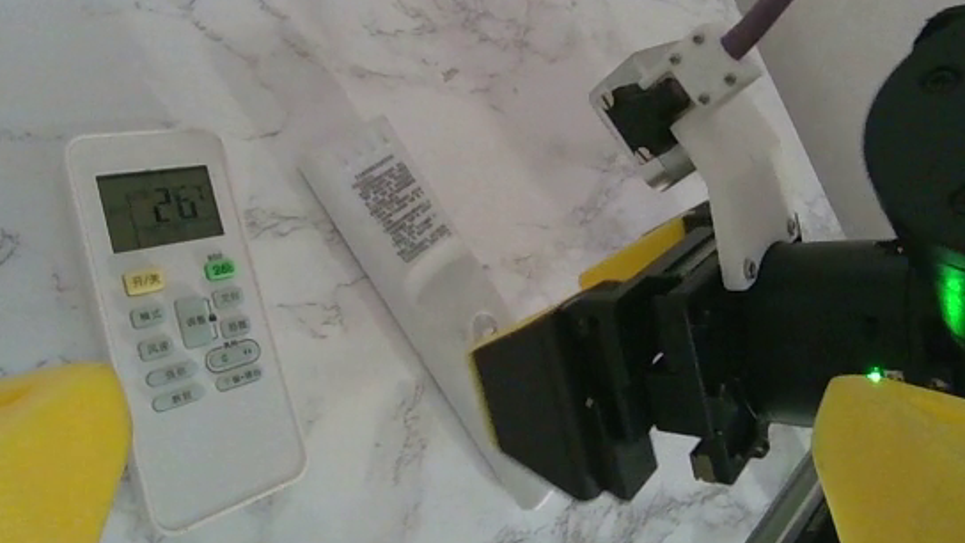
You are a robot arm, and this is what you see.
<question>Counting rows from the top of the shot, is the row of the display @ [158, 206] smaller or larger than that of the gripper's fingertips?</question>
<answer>smaller</answer>
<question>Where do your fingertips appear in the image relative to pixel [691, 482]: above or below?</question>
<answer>above</answer>
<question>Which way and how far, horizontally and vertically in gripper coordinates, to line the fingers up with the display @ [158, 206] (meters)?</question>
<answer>left 0.109 meters / down 0.049 meters</answer>
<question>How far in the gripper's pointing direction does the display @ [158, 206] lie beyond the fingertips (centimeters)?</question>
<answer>about 13.3 centimeters</answer>
